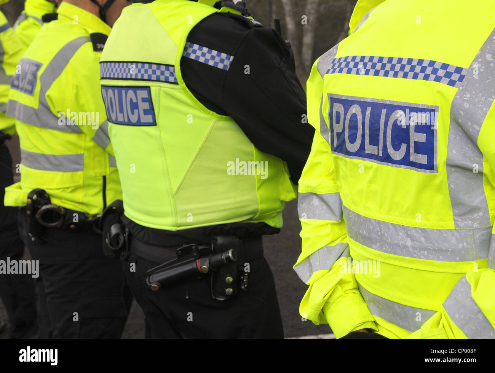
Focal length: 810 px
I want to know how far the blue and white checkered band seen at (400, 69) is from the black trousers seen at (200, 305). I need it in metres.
0.880

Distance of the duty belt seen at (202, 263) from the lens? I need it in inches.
80.1

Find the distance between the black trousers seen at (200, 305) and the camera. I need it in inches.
82.3

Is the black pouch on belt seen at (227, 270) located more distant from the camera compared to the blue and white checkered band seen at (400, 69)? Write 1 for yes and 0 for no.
1

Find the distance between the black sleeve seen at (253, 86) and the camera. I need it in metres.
1.973

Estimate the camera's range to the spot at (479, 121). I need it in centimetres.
141.6

